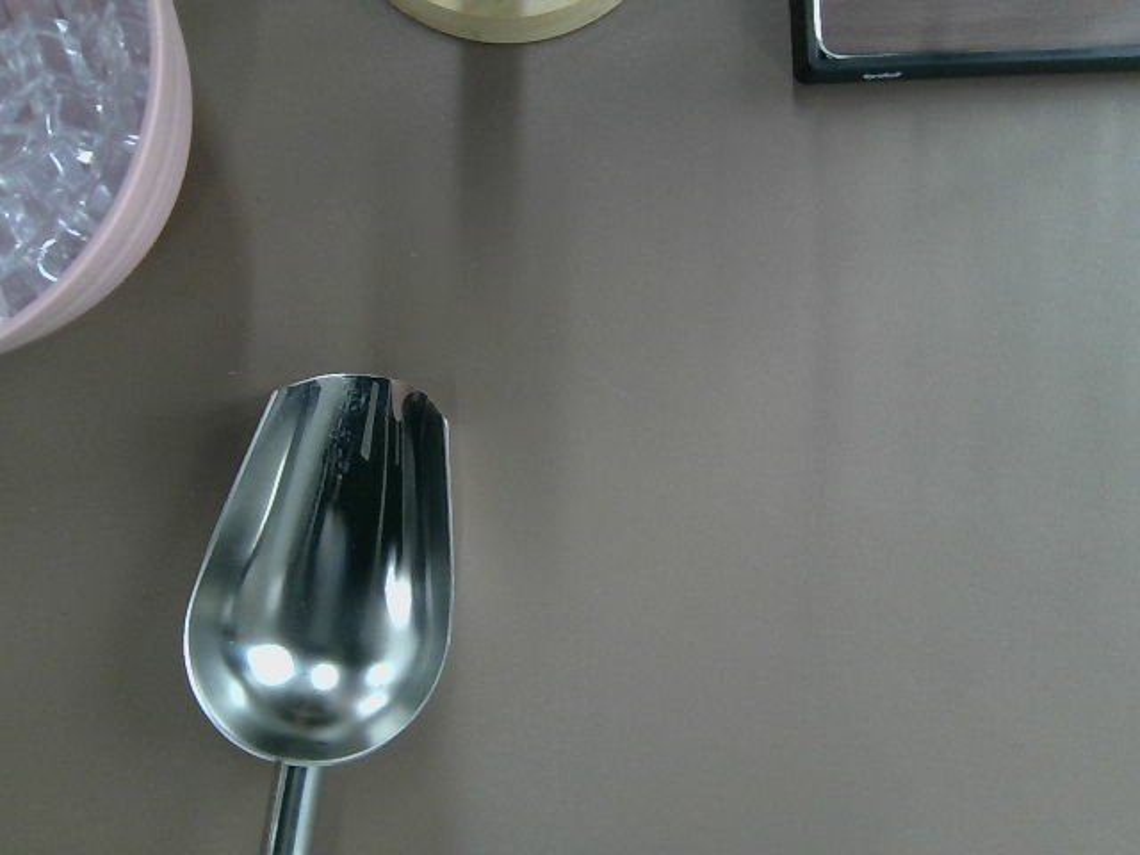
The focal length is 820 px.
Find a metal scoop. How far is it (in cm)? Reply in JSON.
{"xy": [330, 570], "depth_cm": 32.1}
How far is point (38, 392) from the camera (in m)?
0.34
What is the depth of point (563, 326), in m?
0.35
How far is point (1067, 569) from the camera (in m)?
0.36
